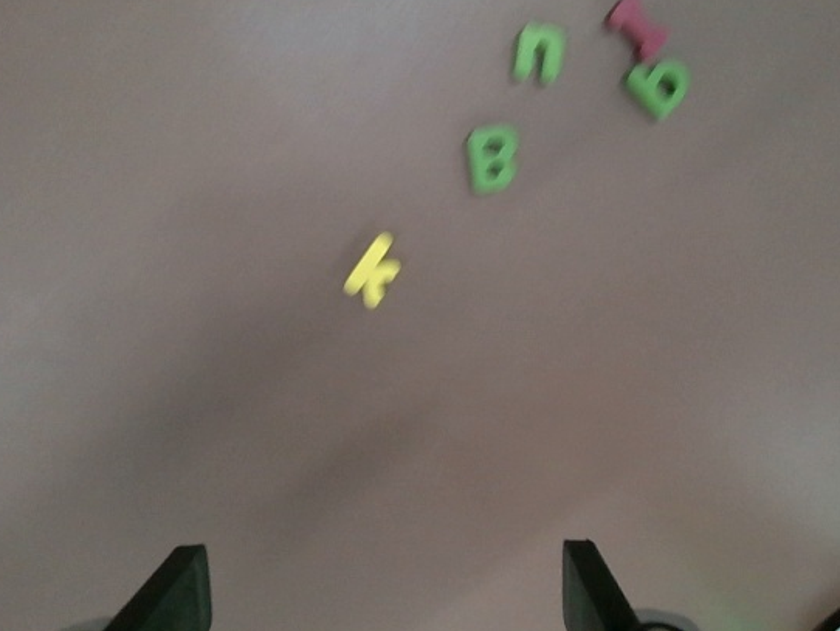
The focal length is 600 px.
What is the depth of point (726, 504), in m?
0.434
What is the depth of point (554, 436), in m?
0.389
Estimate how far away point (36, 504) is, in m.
0.344
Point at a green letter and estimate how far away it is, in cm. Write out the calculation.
Pixel: (492, 144)
Edge pixels: (490, 126), (498, 191)
Apparent size = sqrt((498 - 490)^2 + (191 - 126)^2) = 65 px
True size: about 3.4 cm
Distance from the camera = focal length * true size / apparent size = 600 * 3.4 / 65 = 31.4 cm
